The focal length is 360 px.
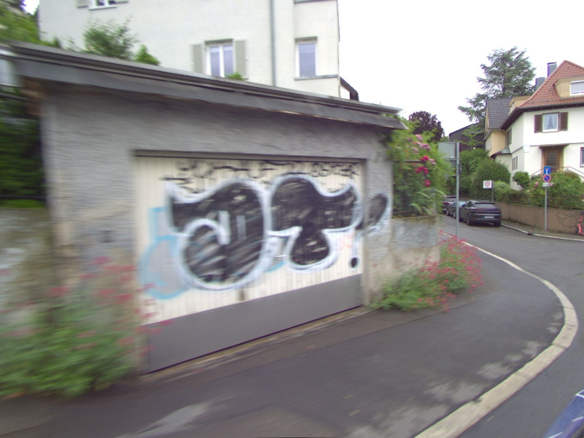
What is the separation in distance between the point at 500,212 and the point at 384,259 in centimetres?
2092

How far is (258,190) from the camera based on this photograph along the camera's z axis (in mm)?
4470

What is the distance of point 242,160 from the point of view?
4298 mm

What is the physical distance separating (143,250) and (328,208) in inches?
103

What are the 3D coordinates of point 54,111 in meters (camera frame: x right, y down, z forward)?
(-1.99, -0.87, 3.06)

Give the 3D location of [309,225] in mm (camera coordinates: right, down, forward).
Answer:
(250, 86, 5025)

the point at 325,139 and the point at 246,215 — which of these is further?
the point at 325,139

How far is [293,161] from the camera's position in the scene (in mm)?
4826

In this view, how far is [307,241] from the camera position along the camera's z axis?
16.1 feet

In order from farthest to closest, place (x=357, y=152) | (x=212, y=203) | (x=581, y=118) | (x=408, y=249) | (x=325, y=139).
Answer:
(x=581, y=118) → (x=408, y=249) → (x=357, y=152) → (x=325, y=139) → (x=212, y=203)

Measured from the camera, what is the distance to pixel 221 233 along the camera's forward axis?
163 inches

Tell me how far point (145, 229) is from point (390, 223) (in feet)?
12.4

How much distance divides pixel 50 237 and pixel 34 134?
902 mm

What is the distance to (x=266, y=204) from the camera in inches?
179

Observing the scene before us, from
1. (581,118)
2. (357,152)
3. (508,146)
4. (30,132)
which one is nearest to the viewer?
(30,132)

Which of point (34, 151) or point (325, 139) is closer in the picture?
point (34, 151)

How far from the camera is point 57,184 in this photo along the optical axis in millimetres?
3084

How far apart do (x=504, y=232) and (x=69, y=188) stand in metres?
21.0

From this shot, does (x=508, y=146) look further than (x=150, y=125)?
Yes

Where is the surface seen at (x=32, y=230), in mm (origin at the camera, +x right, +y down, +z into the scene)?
(-2220, 95, 3131)

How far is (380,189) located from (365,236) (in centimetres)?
75

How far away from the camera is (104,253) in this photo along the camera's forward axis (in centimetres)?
333

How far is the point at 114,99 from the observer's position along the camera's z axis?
131 inches
